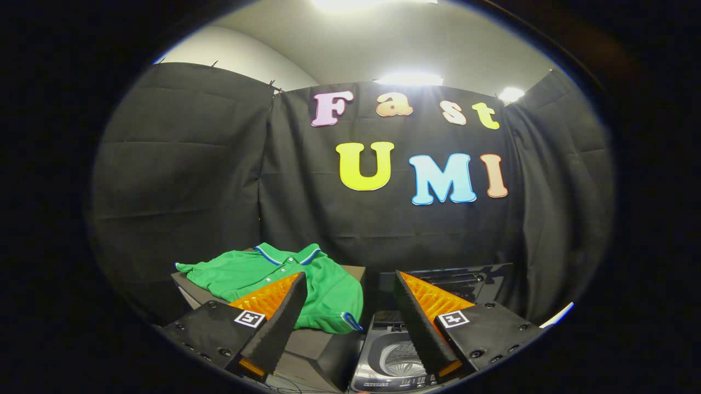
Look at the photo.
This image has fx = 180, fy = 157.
**delta depth point column 311, row 176 vs point column 463, row 212? In cm, please. Return JSON.**
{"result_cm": 14.2}

**From where this photo was taken, how far away is the green polo shirt at column 328, row 289? In cm, please. Return JSON.**
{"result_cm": 28.3}

**Looking at this photo, what's the depth of point column 437, row 183? In cm, please. Return JSON.**
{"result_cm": 88.1}

**How far away from the viewer does point column 280, row 158 sit? In cm, please. Return JSON.**
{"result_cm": 98.1}

**How distant is point column 386, row 221 from the green polo shirt at column 328, row 289? In cm, please. Return JSON.**
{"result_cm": 68.1}

**What depth does the camera see point column 319, row 100 at? In cm, please. Return JSON.**
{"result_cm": 102.8}

**What's the distance to point column 279, row 161 from the camera position? In cm, please. Return JSON.**
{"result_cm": 97.9}

**Give me the range from the camera to point column 386, row 221. In cm, please. Return JSON.**
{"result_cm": 92.7}

